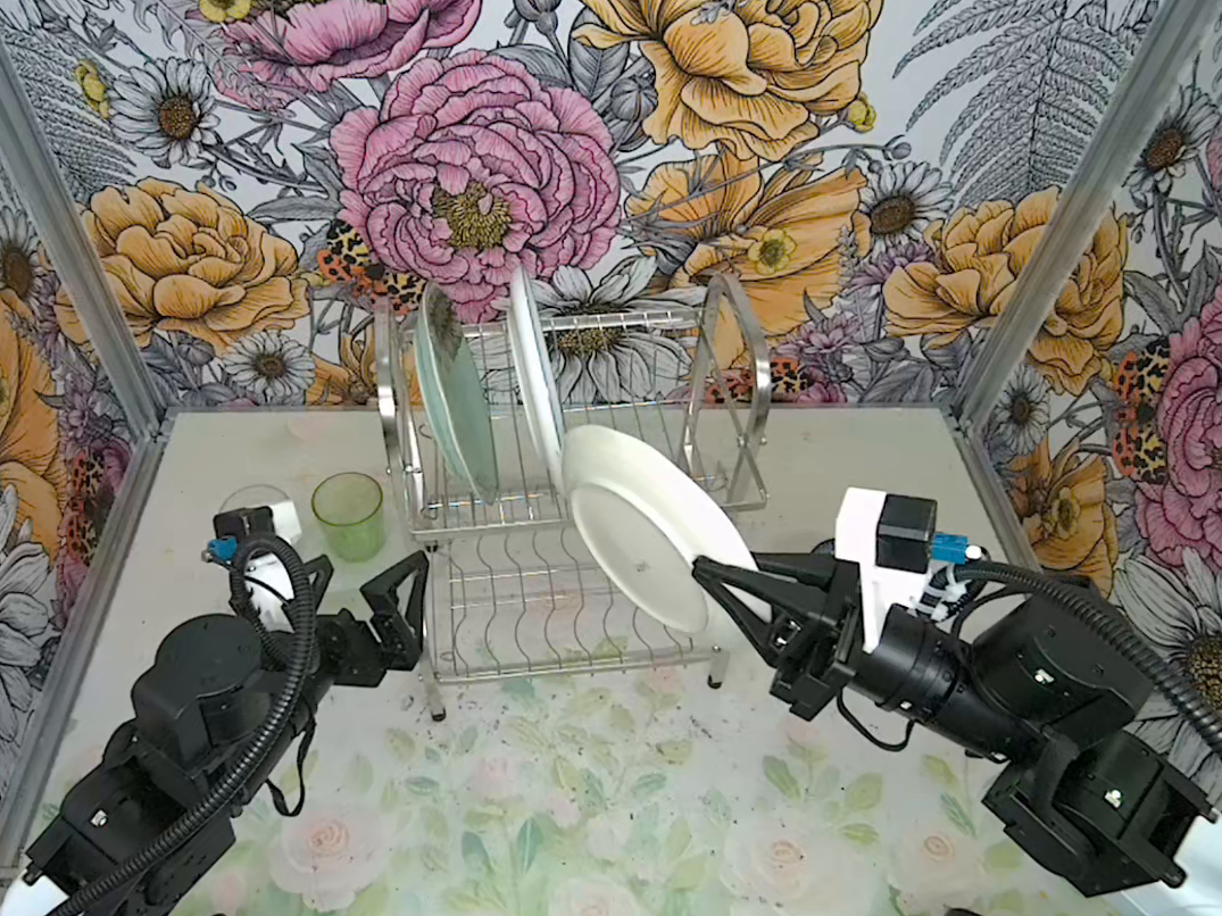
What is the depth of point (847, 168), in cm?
100.3
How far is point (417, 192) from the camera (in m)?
1.020
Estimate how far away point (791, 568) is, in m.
0.519
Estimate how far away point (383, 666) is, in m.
0.601
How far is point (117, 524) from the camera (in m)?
1.175
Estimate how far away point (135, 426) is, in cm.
125.3
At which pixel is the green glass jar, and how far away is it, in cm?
(349, 506), 105.6 cm
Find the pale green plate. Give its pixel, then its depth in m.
(452, 392), 0.846 m
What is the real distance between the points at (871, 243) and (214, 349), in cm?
88.0
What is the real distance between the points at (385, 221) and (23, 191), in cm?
40.1
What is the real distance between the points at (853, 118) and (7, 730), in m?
1.147
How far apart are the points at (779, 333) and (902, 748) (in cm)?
73.6
